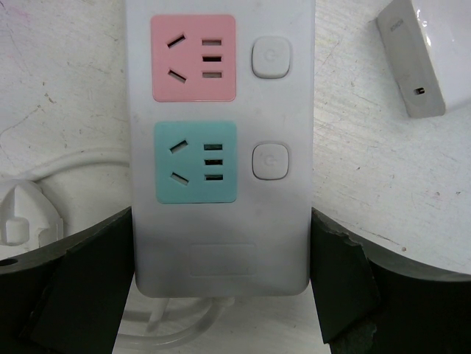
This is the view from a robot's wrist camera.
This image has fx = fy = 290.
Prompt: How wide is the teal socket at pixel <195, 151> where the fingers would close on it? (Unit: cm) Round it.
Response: roughly 3 cm

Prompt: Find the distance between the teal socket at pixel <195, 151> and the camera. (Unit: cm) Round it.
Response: roughly 12 cm

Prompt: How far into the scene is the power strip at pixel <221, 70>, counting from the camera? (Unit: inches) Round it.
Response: roughly 5 in

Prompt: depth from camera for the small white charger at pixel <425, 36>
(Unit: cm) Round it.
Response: roughly 12 cm

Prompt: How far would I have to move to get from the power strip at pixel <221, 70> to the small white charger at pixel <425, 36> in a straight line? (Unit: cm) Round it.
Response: roughly 9 cm

